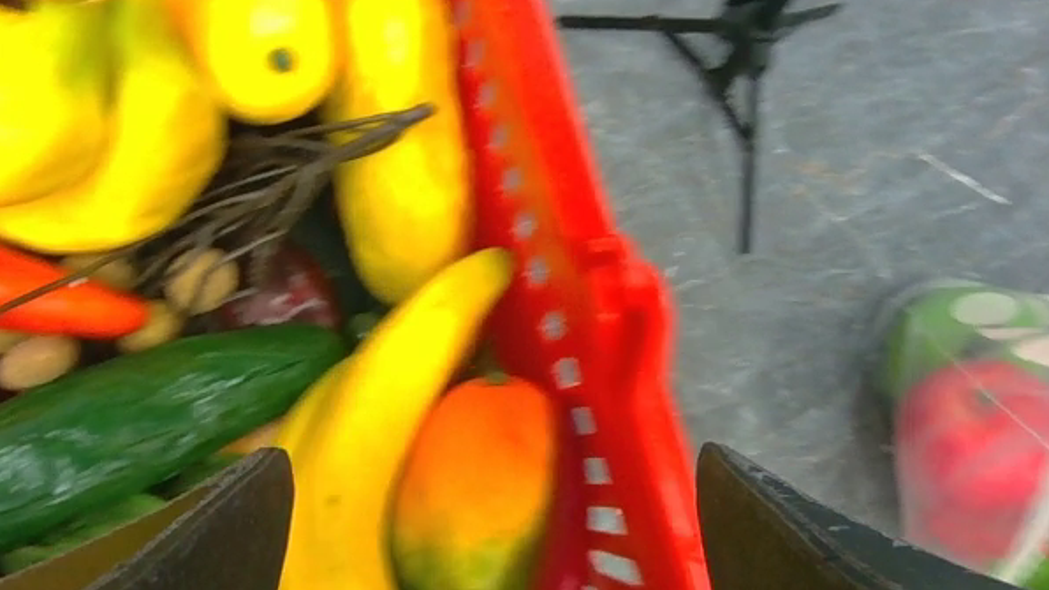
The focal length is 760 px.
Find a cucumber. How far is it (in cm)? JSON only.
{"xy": [92, 437], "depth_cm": 23.4}
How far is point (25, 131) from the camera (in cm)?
18.8
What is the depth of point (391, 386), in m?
0.221
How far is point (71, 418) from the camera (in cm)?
23.4
